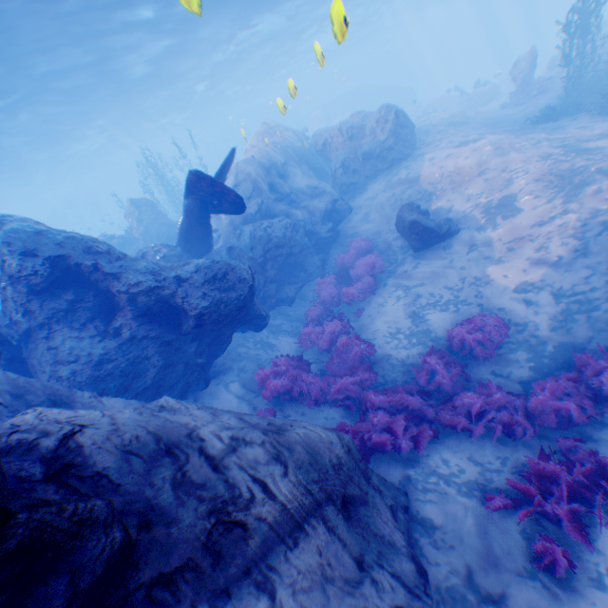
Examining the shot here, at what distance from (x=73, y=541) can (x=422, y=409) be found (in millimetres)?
6329

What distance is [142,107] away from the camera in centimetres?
3288

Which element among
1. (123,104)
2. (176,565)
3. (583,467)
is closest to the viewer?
(176,565)

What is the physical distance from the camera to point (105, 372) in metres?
7.32

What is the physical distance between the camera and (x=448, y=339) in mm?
8359

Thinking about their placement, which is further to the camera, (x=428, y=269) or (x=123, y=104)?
(x=123, y=104)

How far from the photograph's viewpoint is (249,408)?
781cm

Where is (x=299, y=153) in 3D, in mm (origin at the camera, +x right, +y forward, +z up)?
(-267, 18984, 9403)

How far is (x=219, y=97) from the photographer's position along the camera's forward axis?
4403 centimetres

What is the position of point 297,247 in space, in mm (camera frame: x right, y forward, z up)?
(-274, 13492, 2509)

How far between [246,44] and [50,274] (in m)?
31.8

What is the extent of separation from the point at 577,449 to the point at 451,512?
2334 millimetres

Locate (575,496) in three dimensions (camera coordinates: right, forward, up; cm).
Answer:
(400, 448, -284)

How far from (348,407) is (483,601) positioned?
4111 mm

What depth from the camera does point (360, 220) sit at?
1443 cm

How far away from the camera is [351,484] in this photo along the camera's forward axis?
4.05 metres

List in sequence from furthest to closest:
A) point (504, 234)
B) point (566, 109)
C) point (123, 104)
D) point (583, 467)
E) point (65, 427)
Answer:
point (123, 104) → point (566, 109) → point (504, 234) → point (583, 467) → point (65, 427)

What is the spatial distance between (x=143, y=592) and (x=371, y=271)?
10.8 meters

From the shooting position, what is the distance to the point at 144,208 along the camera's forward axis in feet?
66.5

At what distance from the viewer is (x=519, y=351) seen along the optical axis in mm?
7301

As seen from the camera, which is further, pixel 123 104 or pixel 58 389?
pixel 123 104

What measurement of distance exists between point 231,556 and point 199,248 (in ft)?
36.9

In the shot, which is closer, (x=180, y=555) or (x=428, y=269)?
(x=180, y=555)
